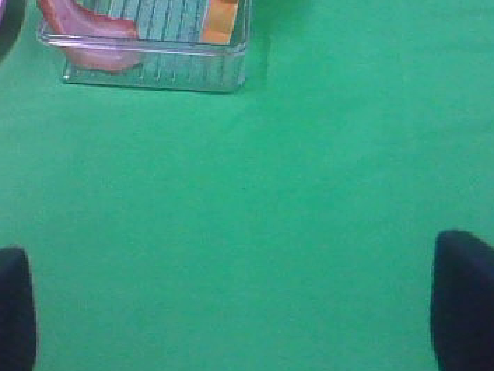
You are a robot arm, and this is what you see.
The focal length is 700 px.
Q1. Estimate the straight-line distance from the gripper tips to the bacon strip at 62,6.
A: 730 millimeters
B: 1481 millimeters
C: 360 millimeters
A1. C

